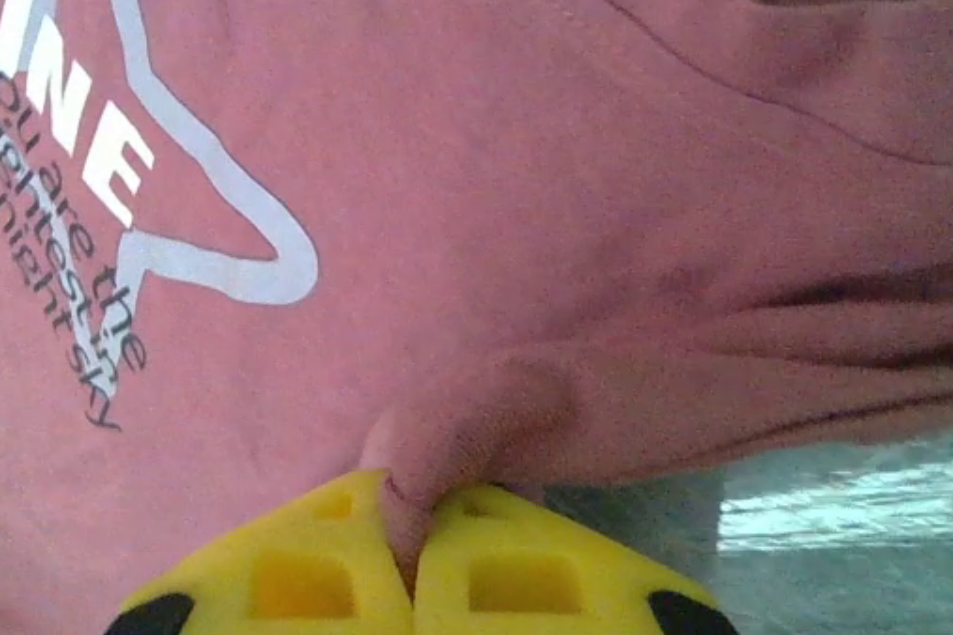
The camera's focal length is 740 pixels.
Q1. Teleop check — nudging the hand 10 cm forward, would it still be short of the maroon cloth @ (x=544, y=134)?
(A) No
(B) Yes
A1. A

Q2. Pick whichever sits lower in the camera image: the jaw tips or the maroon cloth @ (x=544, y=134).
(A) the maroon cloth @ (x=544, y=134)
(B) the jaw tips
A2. B

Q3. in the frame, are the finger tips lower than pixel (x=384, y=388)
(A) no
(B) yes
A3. B

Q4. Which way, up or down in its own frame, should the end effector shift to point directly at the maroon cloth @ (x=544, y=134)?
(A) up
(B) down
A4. A

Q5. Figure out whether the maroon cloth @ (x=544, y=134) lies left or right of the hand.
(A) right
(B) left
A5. A

